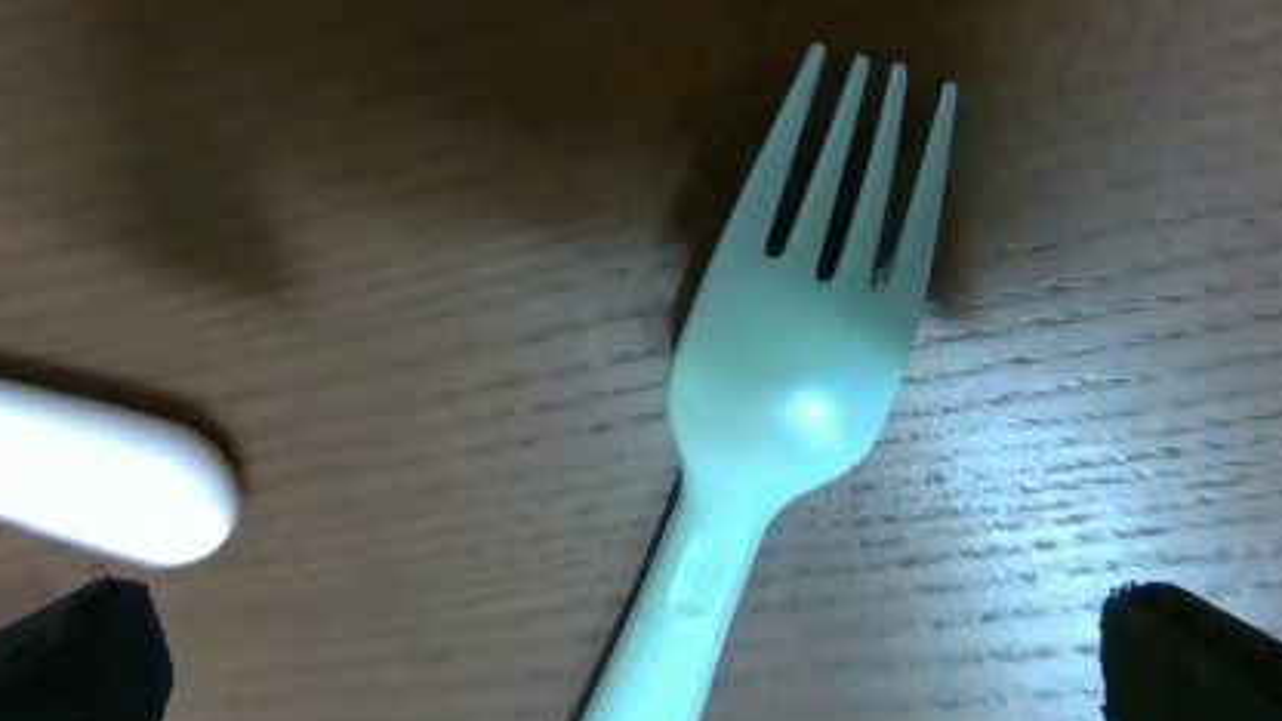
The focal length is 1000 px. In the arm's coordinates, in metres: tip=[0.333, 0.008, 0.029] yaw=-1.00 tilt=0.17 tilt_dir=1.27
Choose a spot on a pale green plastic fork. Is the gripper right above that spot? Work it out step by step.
Pale green plastic fork: at (787, 374)
Spot straight below the gripper: (646, 439)
Gap right in the image ~ 0.017 m
Gap up in the image ~ 0.017 m
Image right, in the arm's axes = (cos(yaw), sin(yaw)) = (cos(-1.00), sin(-1.00)) = (0.540, -0.841)
Image up, in the arm's axes = (-sin(yaw), cos(yaw)) = (0.841, 0.540)
Move = gap right * image right + gap up * image up = 0.017 * (0.540, -0.841) + 0.017 * (0.841, 0.540) = (0.023, -0.005) m
Goal = tip + move = (0.333, 0.008) + (0.023, -0.005) = (0.356, 0.003) m
Length of the move = sqrt(0.023**2 + (-0.005)**2) = 0.024 m
Lined up (within 0.02 m)? 0.024 >= 0.02, so no
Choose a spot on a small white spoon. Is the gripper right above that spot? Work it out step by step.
Small white spoon: at (81, 469)
Spot straight below the gripper: (646, 439)
Gap right in the image ~ -0.079 m
Gap up in the image ~ -0.008 m
Image right, in the arm's axes = (cos(yaw), sin(yaw)) = (cos(-1.00), sin(-1.00)) = (0.540, -0.841)
Image up, in the arm's axes = (-sin(yaw), cos(yaw)) = (0.841, 0.540)
Move = gap right * image right + gap up * image up = -0.079 * (0.540, -0.841) + (-0.008) * (0.841, 0.540) = (-0.049, 0.062) m
Goal = tip + move = (0.333, 0.008) + (-0.049, 0.062) = (0.284, 0.070) m
Length of the move = sqrt((-0.049)**2 + 0.062**2) = 0.079 m
Lined up (within 0.02 m)? 0.079 >= 0.02, so no
